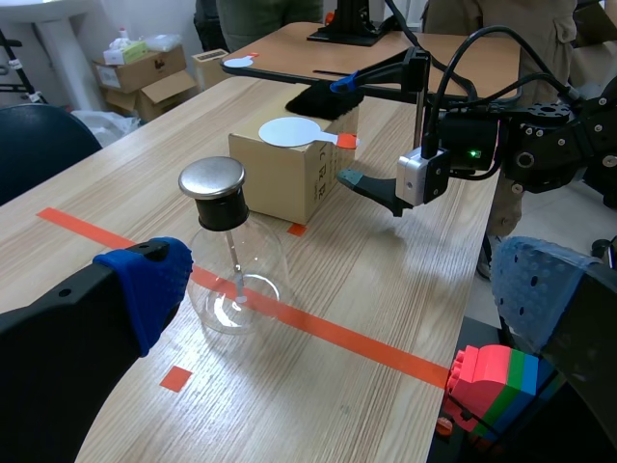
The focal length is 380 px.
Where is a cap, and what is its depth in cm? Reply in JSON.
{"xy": [213, 180], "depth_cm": 27.2}
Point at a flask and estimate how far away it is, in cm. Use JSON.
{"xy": [232, 246], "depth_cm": 30.5}
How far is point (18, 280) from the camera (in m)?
0.406
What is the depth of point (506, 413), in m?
0.283
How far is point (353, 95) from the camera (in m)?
0.485
